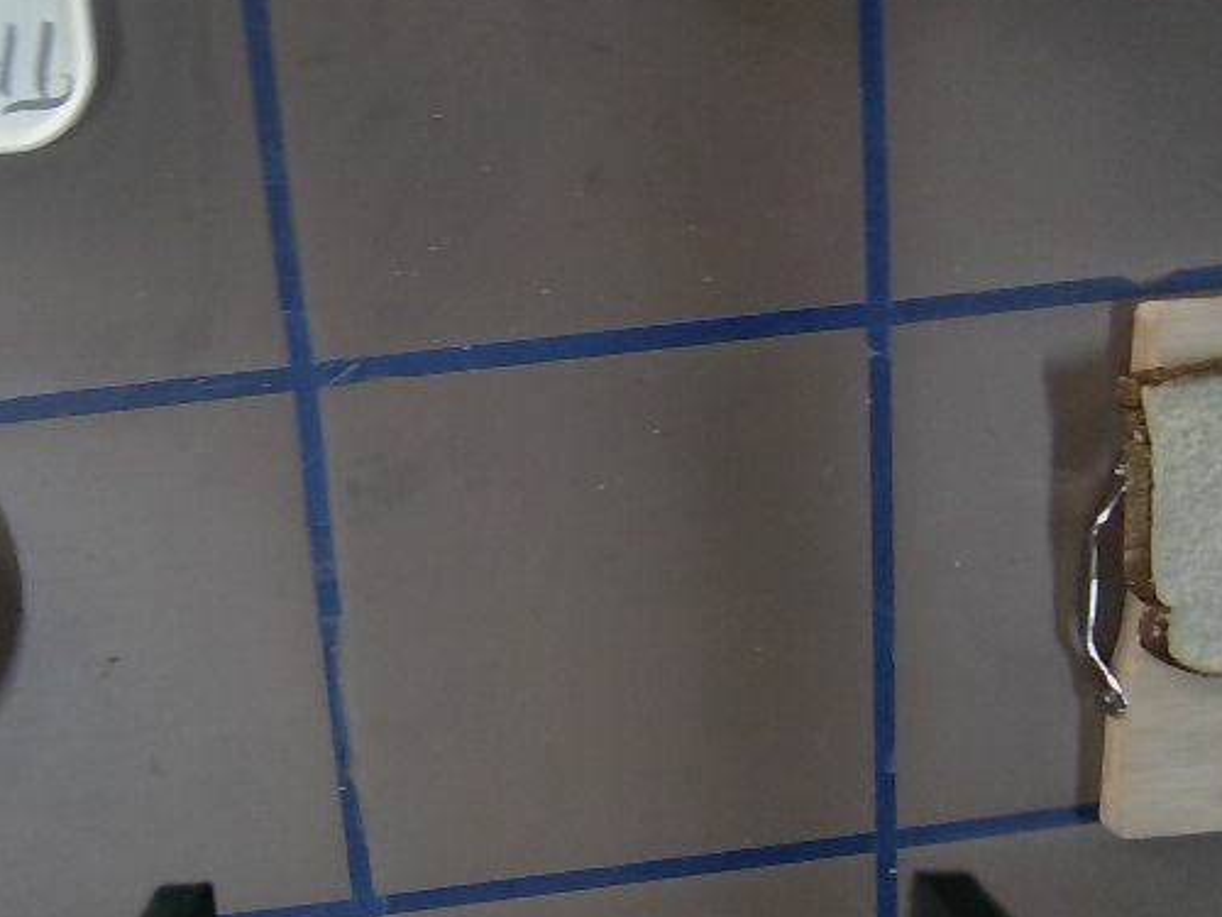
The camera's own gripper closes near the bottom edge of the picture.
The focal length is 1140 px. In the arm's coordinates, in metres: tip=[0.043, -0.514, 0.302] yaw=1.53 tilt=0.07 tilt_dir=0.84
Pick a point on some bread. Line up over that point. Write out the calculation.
Bread: pixel (1186, 448)
Spot straight below the gripper: (459, 510)
Error right in the picture ~ 0.295 m
Error up in the picture ~ 0.020 m
Picture right, in the arm's axes = (cos(yaw), sin(yaw)) = (cos(1.53), sin(1.53)) = (0.041, 0.999)
Picture up, in the arm's axes = (-sin(yaw), cos(yaw)) = (-0.999, 0.041)
Move = error right * picture right + error up * picture up = 0.295 * (0.041, 0.999) + 0.020 * (-0.999, 0.041) = (-0.008, 0.296) m
New position = tip + move = (0.043, -0.514) + (-0.008, 0.296) = (0.035, -0.218) m
Distance to move = sqrt((-0.008)**2 + 0.296**2) = 0.296 m
Lined up to begin with (within 0.02 m)? 0.296 >= 0.02, so no
